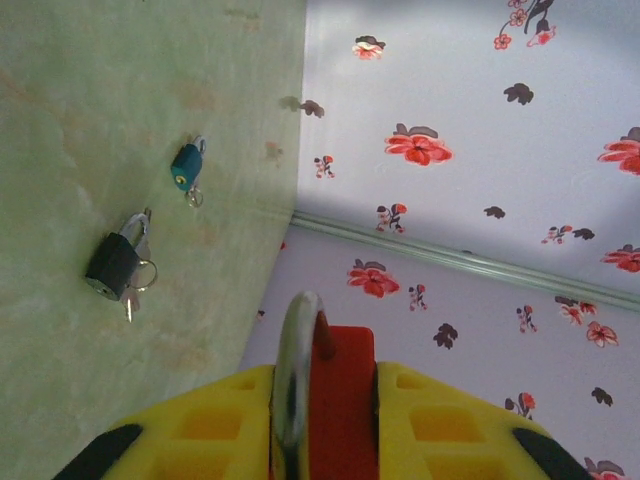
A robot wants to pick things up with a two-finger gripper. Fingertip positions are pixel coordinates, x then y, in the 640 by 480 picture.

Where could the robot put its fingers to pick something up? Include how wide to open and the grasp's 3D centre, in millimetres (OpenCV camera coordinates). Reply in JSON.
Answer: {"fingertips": [[85, 307], [130, 229]], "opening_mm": 51, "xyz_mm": [-120, 15, 221]}

